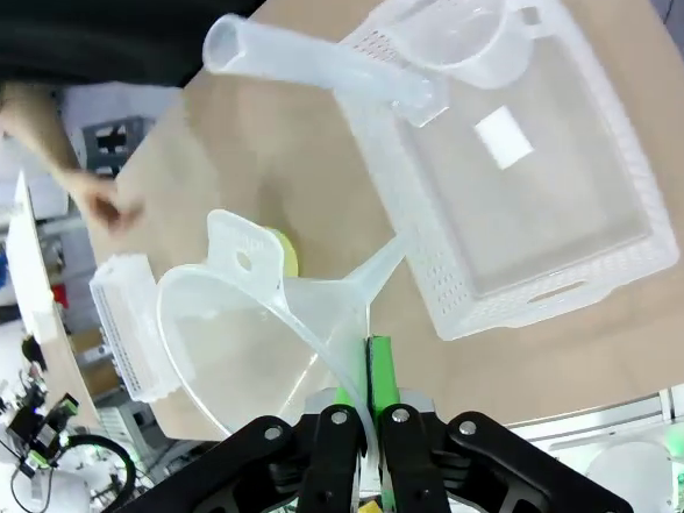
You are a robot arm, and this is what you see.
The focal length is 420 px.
> Check whether the distance from the camera to the point at (547,443) is below 26 cm.
Options: No | Yes
No
> The point at (112,390) — depth?
Options: 176 cm | 53 cm | 96 cm | 320 cm
320 cm
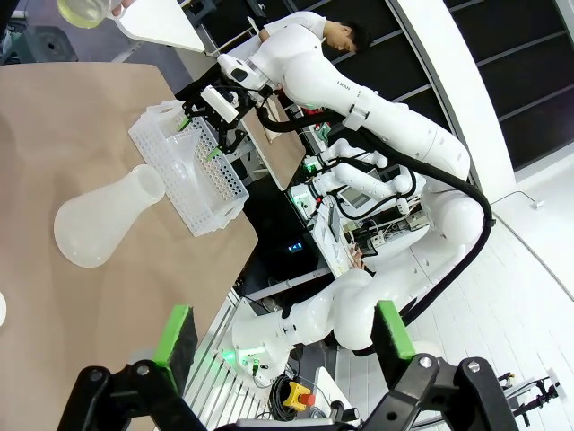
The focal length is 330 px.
> Check whether the distance from the camera to the point at (280,180) is below 100 cm.
Options: No | Yes
No
> The point at (262,195) — depth?
Options: 662 cm | 370 cm | 207 cm
207 cm
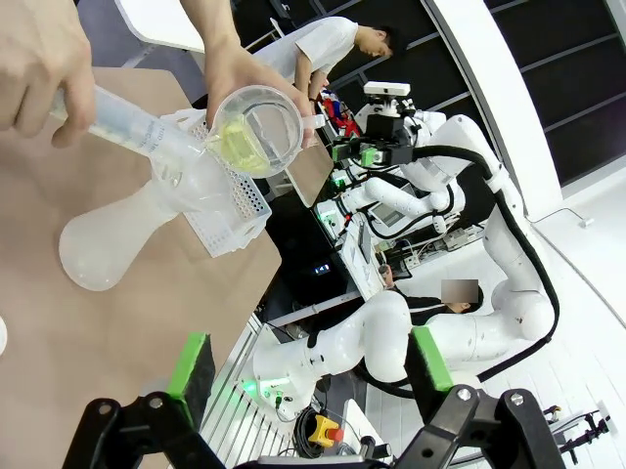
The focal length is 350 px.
> Check whether the distance from the camera to the point at (513,122) is below 580 cm.
Options: No | Yes
Yes
> The point at (285,322) — depth?
Options: 736 cm | 211 cm | 394 cm
211 cm
